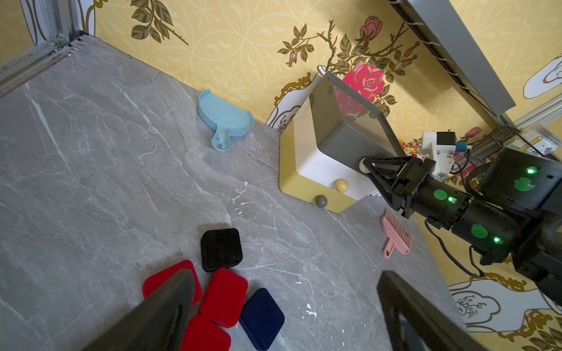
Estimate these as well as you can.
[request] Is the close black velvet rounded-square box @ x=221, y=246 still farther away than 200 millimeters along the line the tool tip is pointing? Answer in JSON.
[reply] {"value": false}
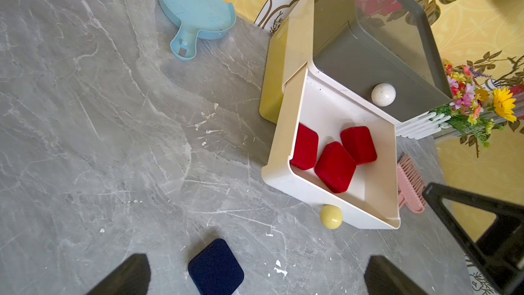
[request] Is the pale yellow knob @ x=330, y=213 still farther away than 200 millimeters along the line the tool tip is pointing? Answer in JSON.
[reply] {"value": false}
